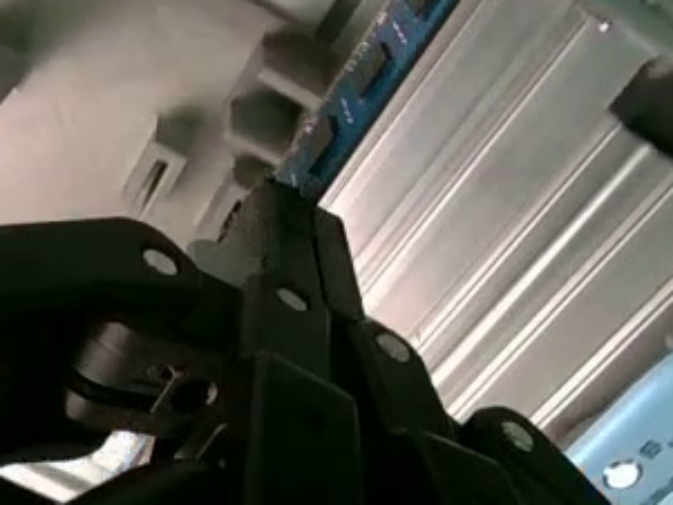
Pixel <305, 340> is at a depth of 0.116 meters.
Pixel <548, 30> is at a depth of 0.363 meters.
Depth-wise, pixel <10, 36> exceeds pixel <244, 327> by 0.228 meters.
